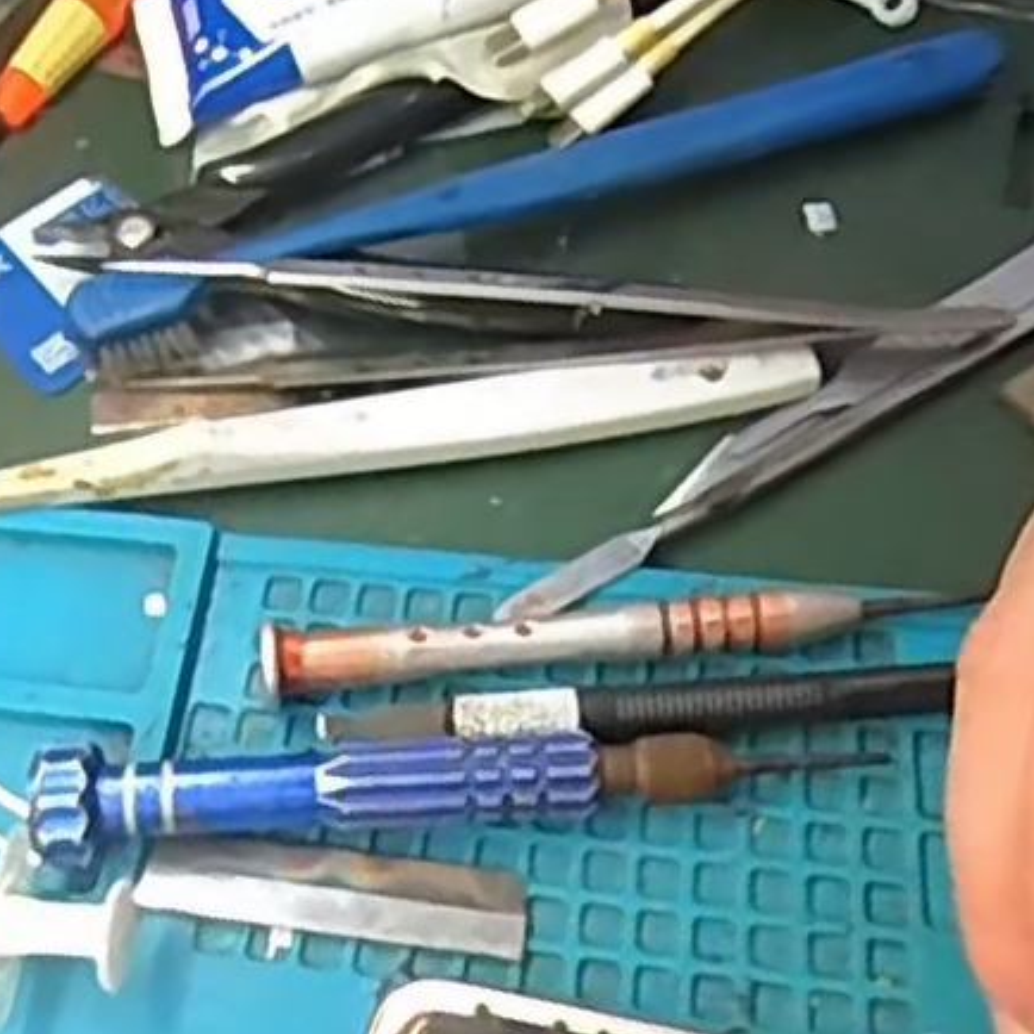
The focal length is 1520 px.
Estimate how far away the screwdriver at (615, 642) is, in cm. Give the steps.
Opposite edges: (258, 646), (976, 601)
Physical span parallel to the image plane ≈ 11.4 cm
Span in the image = √((976 − 258)² + (646 − 601)²) = 719 px
Depth = focal length × physical span ÷ span in the image = 1520 × 11.4 ÷ 719 = 24.1 cm
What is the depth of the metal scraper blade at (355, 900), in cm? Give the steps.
Opposite edges: (141, 872), (528, 920)
Physical span parallel to the image plane ≈ 5.8 cm
Span in the image = √((528 − 141)² + (920 − 872)²) = 390 px
Depth = focal length × physical span ÷ span in the image = 1520 × 5.8 ÷ 390 = 22.6 cm
